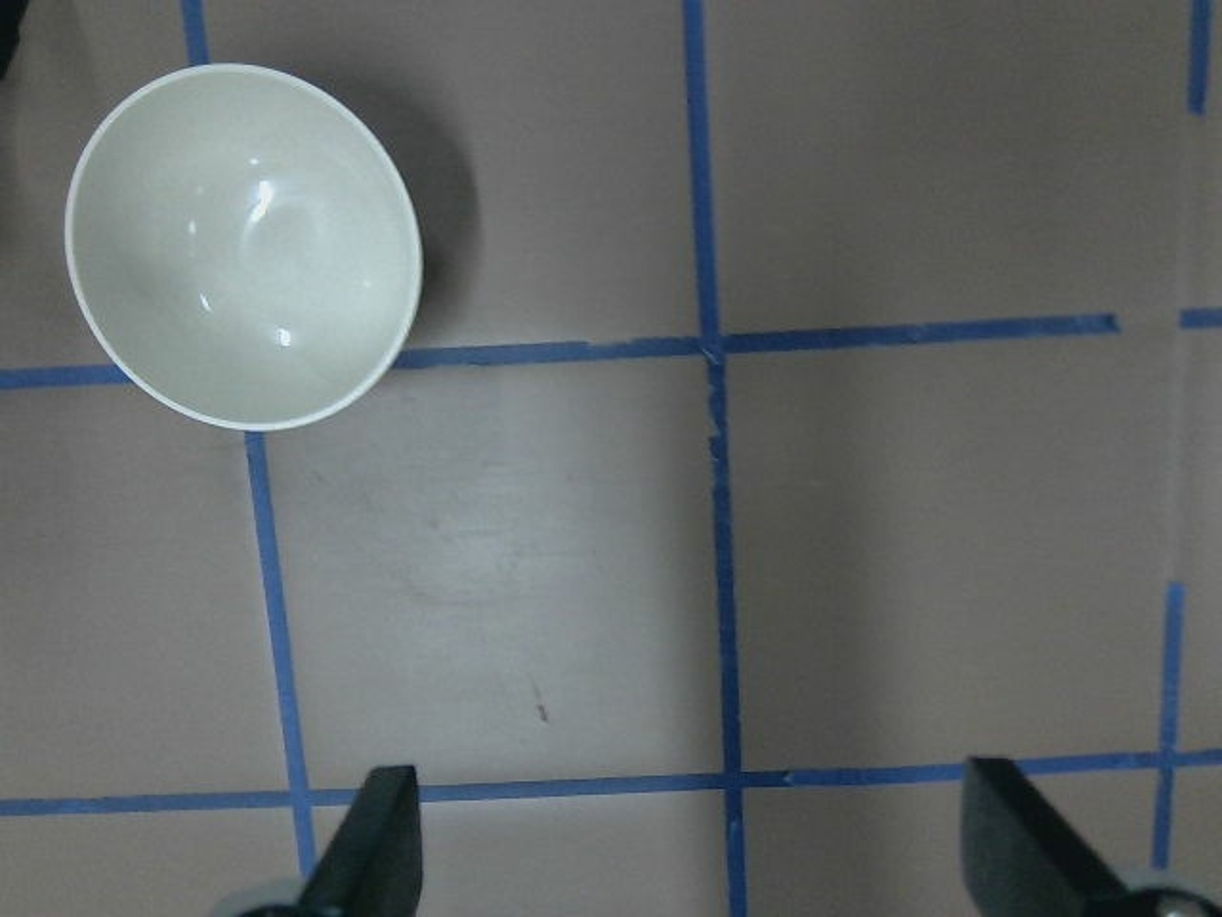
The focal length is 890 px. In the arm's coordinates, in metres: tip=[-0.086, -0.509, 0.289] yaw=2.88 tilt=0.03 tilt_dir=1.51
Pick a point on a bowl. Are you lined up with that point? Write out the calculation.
Bowl: at (245, 245)
Going straight down, the gripper lands at: (640, 486)
Error right in the picture: about -0.195 m
Error up in the picture: about 0.128 m
Picture right, in the arm's axes = (cos(yaw), sin(yaw)) = (cos(2.88), sin(2.88)) = (-0.966, 0.259)
Picture up, in the arm's axes = (-sin(yaw), cos(yaw)) = (-0.259, -0.966)
Move = error right * picture right + error up * picture up = -0.195 * (-0.966, 0.259) + 0.128 * (-0.259, -0.966) = (0.155, -0.174) m
New position = tip + move = (-0.086, -0.509) + (0.155, -0.174) = (0.069, -0.683) m
Distance to move = sqrt(0.155^2 + (-0.174)^2) = 0.233 m
Lined up (within 0.02 m)? 0.233 >= 0.02, so no
